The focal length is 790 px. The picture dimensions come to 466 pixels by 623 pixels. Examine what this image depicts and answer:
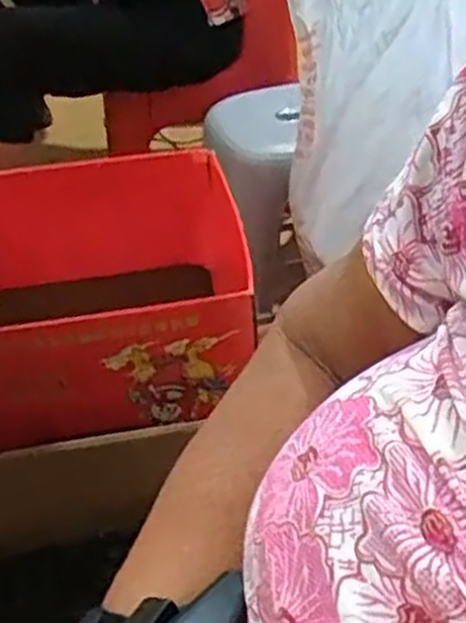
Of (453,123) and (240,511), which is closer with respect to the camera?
(453,123)

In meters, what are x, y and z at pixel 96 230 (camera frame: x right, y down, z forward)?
(-0.204, -0.119, 1.206)

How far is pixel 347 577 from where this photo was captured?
0.647ft

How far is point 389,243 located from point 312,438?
83mm

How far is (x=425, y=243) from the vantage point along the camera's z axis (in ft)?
0.88

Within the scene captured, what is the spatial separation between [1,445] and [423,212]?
2.526 ft

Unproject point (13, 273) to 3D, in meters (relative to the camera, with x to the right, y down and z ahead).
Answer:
(-0.329, -0.054, 1.206)

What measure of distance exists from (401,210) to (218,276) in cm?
102.1

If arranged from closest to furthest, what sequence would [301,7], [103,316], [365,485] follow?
[365,485] < [103,316] < [301,7]

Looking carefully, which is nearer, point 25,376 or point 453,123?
point 453,123

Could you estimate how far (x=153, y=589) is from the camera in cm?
30.4

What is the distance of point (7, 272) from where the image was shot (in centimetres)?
120.1

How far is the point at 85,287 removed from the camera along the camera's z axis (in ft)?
4.09

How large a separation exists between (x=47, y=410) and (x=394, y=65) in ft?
1.85

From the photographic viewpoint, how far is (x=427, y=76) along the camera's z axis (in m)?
0.94

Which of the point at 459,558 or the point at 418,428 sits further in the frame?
the point at 418,428

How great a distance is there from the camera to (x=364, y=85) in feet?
3.08

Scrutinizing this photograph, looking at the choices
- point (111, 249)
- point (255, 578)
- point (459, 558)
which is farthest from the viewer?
point (111, 249)

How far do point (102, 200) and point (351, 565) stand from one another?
103.0 cm

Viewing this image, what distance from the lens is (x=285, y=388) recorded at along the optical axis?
34.3 cm

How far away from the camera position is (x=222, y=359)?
36.12 inches

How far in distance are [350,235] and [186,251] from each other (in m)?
0.32

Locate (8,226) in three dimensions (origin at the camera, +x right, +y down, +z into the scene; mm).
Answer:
(-316, -117, 1138)
